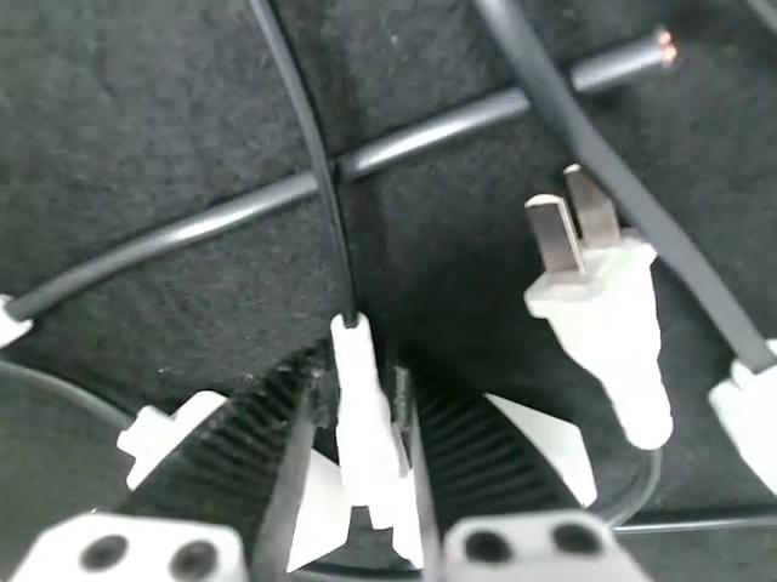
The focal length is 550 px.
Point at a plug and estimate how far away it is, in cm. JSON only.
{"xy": [595, 296], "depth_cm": 8.7}
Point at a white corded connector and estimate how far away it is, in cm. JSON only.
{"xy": [743, 400], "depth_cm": 10.8}
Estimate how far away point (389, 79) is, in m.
0.085
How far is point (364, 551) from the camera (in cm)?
17.1
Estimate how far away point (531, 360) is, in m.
0.119
